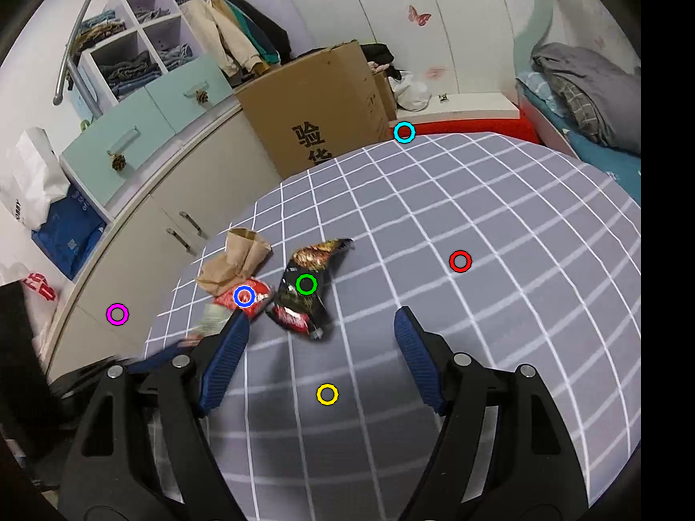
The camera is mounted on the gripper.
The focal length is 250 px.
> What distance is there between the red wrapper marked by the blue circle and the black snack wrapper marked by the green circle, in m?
0.058
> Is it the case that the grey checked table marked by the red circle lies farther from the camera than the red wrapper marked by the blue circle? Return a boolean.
false
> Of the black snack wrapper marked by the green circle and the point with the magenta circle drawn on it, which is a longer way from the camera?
point with the magenta circle drawn on it
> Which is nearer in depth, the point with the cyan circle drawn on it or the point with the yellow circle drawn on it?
point with the yellow circle drawn on it
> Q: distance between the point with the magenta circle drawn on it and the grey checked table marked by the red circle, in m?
0.745
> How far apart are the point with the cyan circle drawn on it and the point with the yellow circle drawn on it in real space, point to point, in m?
1.177
